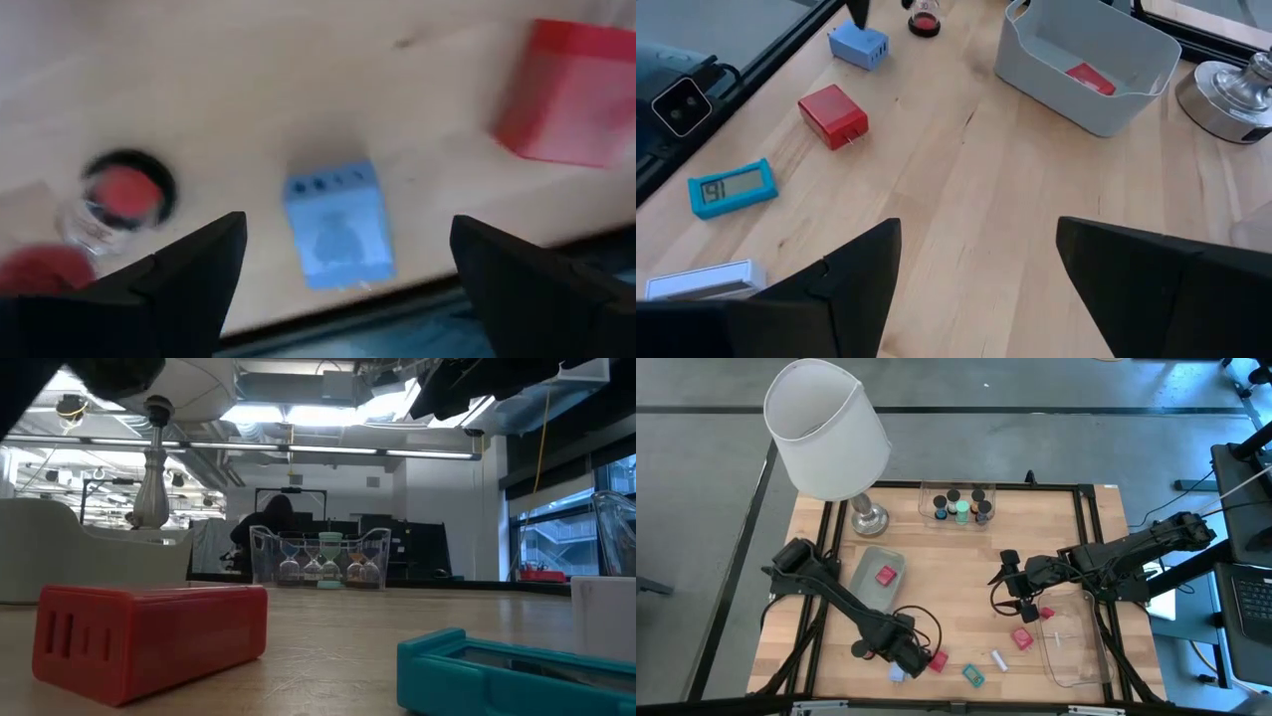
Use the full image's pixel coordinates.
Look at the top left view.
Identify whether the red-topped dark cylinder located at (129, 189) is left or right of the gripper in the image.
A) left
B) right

A)

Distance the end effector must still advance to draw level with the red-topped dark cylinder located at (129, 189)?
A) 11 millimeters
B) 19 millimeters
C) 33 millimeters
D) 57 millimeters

D)

